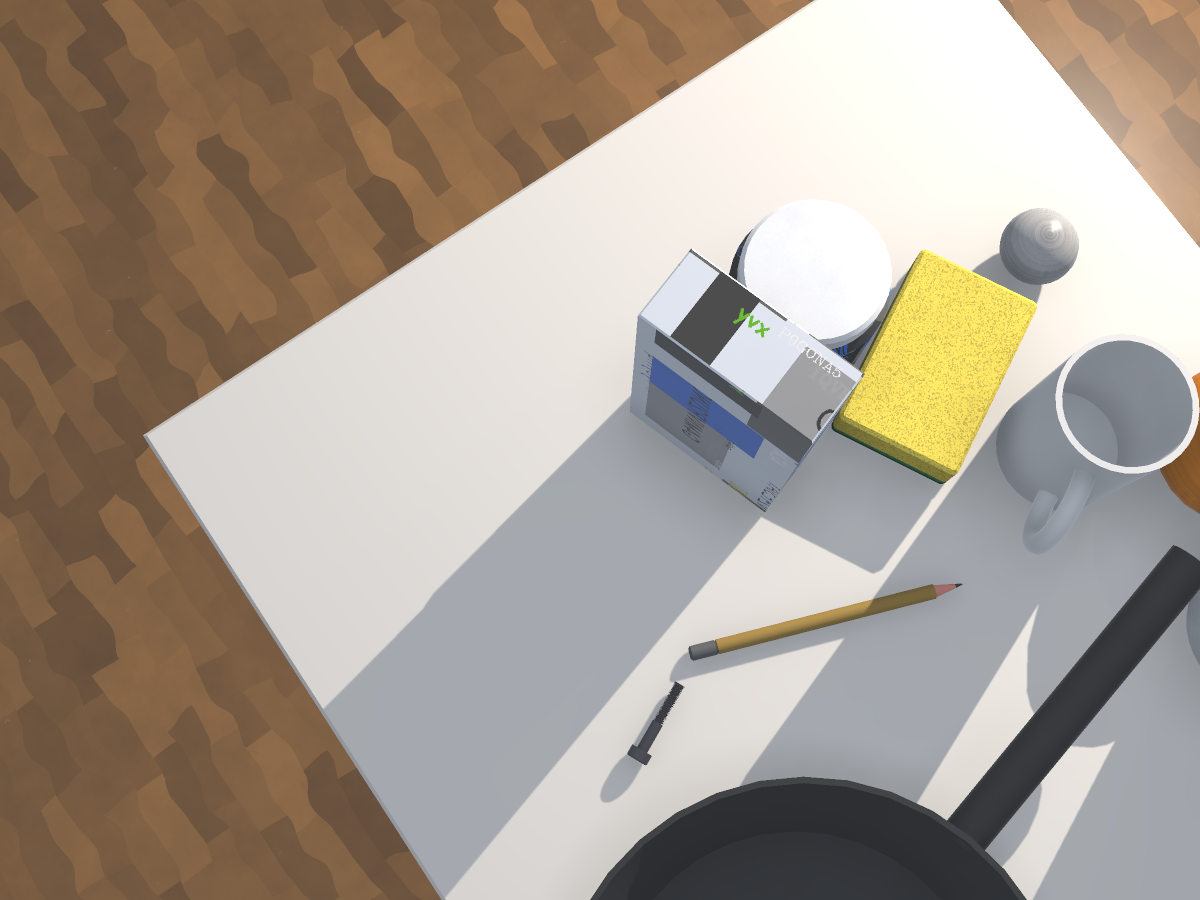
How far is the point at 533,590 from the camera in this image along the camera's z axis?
75.0cm

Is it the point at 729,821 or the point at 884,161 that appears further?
the point at 884,161

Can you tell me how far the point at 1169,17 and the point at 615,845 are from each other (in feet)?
4.746

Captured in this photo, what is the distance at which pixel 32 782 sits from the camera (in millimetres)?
1597

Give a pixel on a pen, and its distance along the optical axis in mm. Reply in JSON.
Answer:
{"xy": [818, 620], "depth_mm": 740}

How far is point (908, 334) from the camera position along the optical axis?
0.747 m

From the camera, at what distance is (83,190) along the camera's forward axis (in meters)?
1.734

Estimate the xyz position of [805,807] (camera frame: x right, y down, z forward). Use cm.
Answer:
(9.9, 17.2, 70.4)

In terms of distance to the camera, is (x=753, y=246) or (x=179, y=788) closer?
(x=753, y=246)

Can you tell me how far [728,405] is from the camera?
0.624m

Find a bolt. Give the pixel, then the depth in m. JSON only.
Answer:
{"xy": [654, 727], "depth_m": 0.728}

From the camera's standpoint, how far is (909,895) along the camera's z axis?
71.6 cm

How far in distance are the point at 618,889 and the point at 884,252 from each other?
32.0 cm

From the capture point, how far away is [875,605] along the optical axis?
0.741 meters

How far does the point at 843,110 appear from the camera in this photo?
2.635 ft

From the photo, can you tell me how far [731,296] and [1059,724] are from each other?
0.261 m

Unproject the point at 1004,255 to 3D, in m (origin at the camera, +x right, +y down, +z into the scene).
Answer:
(0.210, -0.101, 0.763)

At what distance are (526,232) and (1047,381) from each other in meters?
0.282

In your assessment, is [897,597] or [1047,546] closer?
[1047,546]
